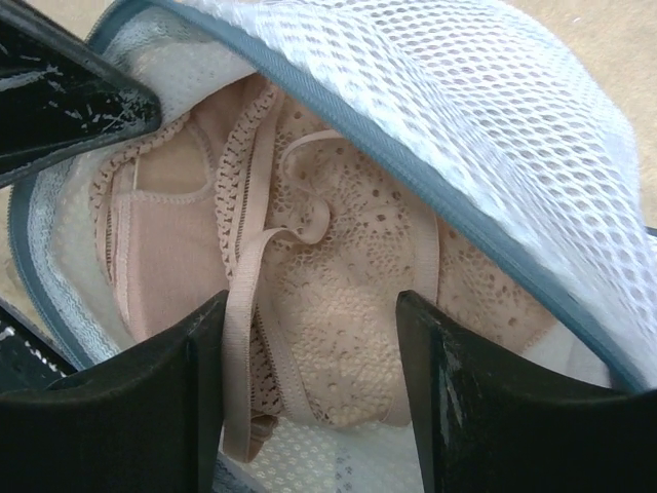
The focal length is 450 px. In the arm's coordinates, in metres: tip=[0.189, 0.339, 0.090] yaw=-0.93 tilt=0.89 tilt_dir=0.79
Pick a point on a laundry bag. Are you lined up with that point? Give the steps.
Laundry bag: at (390, 151)
Going straight down, the gripper lands at: (318, 298)
Error right in the image ≈ 0.027 m
Error up in the image ≈ 0.036 m
Image right, in the arm's axes = (cos(yaw), sin(yaw)) = (cos(-0.93), sin(-0.93)) = (0.598, -0.802)
Image up, in the arm's axes = (-sin(yaw), cos(yaw)) = (0.802, 0.598)
Move = error right × image right + error up × image up = 0.027 × (0.598, -0.802) + 0.036 × (0.802, 0.598) = (0.045, 0.000) m
Goal = tip + move = (0.189, 0.339) + (0.045, 0.000) = (0.234, 0.339) m
Distance to move = √(0.045² + 0.000²) = 0.045 m
Lined up (within 0.02 m)? 0.045 ≥ 0.02, so no
